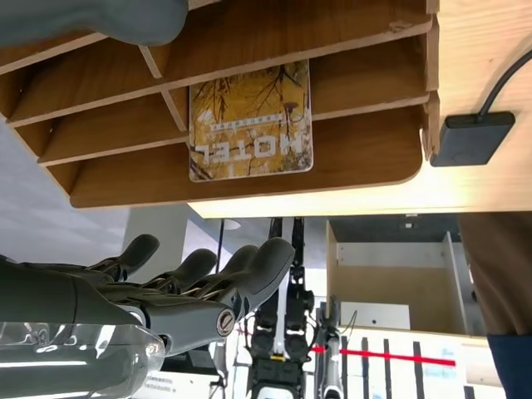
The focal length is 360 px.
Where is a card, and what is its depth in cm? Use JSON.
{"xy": [251, 120], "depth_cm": 14.2}
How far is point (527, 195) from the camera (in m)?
0.400
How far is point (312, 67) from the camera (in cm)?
14.4
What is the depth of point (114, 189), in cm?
19.7
